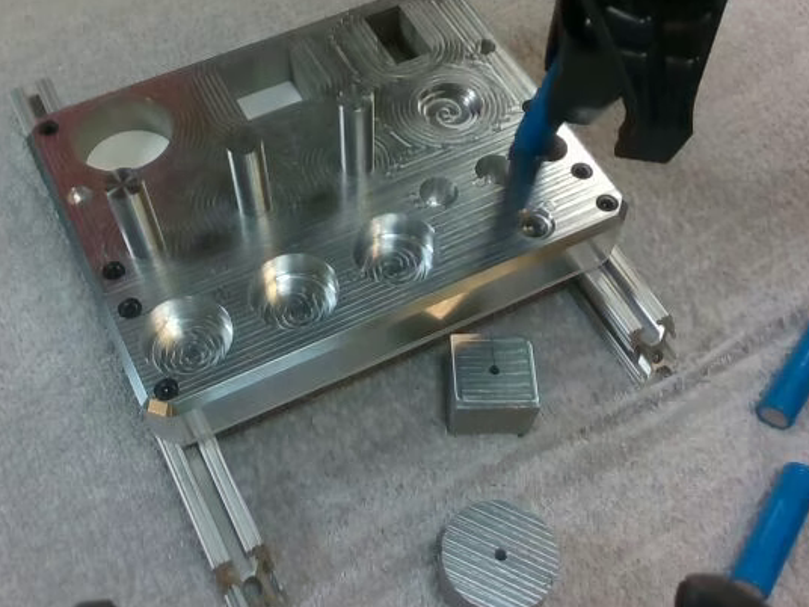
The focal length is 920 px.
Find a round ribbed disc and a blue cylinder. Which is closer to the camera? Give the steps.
Round ribbed disc: at (501, 557), depth ~ 38.5 cm
Blue cylinder: at (779, 406), depth ~ 43.3 cm
Compare the depths: 38.5 < 43.3
Answer: round ribbed disc
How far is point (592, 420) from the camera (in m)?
0.445
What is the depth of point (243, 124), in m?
0.459
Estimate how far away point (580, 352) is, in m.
0.464
